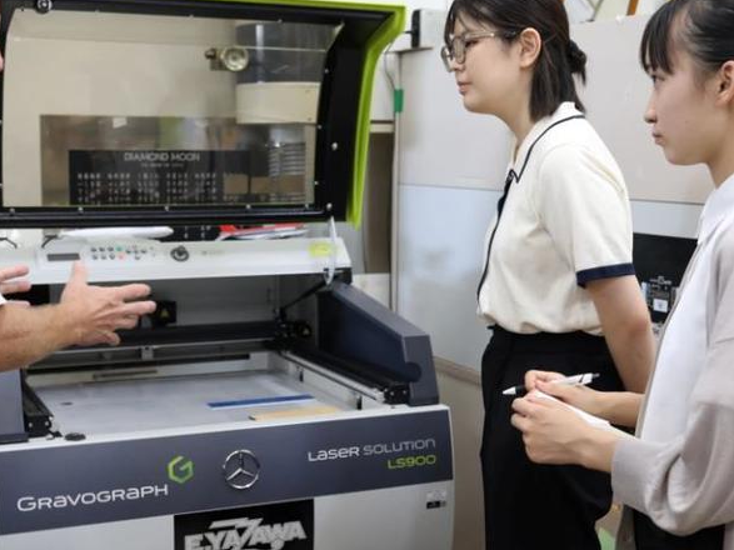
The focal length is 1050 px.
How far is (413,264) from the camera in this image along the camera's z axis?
9.08ft

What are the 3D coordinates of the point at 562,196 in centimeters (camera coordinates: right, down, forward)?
(30, -12, 163)

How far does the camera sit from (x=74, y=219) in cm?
212

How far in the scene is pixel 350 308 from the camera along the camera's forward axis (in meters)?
2.23

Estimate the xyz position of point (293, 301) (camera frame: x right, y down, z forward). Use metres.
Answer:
(-0.17, 0.06, 2.44)

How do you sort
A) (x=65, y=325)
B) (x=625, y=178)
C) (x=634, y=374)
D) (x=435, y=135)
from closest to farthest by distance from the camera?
(x=65, y=325) < (x=634, y=374) < (x=625, y=178) < (x=435, y=135)

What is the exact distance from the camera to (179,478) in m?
1.77

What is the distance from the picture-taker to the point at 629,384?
1702 millimetres

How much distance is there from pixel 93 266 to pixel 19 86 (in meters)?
0.38

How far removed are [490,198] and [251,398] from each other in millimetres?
735

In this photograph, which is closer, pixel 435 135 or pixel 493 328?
pixel 493 328

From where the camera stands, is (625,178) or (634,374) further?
(625,178)

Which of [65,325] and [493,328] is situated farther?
[493,328]

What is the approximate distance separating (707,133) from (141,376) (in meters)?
1.49

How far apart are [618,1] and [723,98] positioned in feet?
6.30

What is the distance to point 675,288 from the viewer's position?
1.95 meters

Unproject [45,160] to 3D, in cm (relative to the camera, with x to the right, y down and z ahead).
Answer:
(-65, -23, 210)

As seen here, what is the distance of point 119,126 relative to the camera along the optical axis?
2.16m

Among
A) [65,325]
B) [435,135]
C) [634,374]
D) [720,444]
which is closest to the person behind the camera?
[720,444]

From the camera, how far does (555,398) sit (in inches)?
54.7

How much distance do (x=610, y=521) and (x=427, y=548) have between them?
413 millimetres

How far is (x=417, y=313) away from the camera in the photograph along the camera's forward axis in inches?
109

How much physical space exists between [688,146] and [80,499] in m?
1.10
